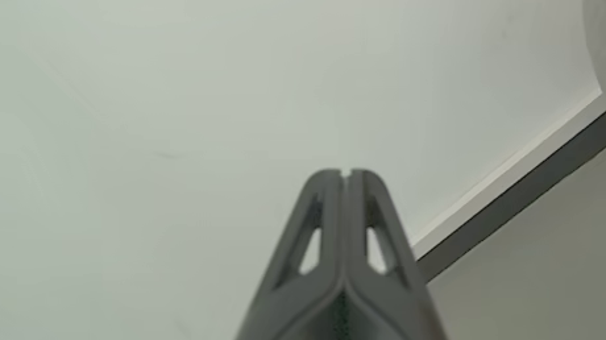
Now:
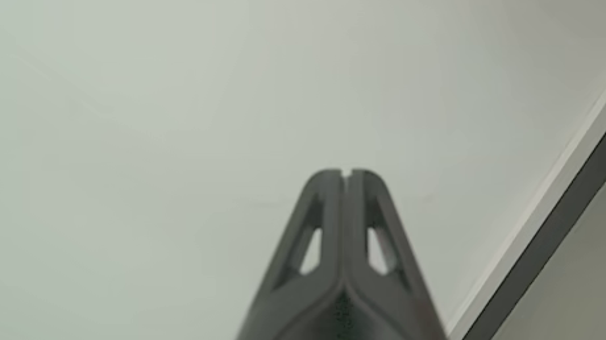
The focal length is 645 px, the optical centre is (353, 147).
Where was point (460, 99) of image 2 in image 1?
[389, 115]
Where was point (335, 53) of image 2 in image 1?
[288, 31]
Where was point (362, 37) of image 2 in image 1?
[319, 25]
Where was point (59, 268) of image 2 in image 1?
out of view
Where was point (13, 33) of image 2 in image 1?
out of view
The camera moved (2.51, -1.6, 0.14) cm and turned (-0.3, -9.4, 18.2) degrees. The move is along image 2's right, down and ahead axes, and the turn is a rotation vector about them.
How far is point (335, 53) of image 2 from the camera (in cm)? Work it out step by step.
Same point in image 1: (288, 31)
Lens distortion: small
With the camera's turn undone = (288, 31) rotated by (0.3, 9.4, -18.2) degrees = (359, 38)
Disparity in x = 359 - 335 = 24 px
Pixels from centre = 359 - 353 = 6 px
Depth = (focal length × move right - pixels from centre × move ahead) / disparity = (645 × 2.51 - 6 × 0.14) / 24 = (1618.95 - 0.84) / 24 = 1618.11 / 24 = 67.4 cm
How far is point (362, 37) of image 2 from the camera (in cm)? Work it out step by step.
Same point in image 1: (319, 25)
Lens distortion: small
With the camera's turn undone = (319, 25) rotated by (0.3, 9.4, -18.2) degrees = (386, 22)
Disparity in x = 386 - 362 = 24 px
Pixels from centre = 386 - 353 = 33 px
Depth = (focal length × move right - pixels from centre × move ahead) / disparity = (645 × 2.51 - 33 × 0.14) / 24 = (1618.95 - 4.62) / 24 = 1614.33 / 24 = 67.3 cm
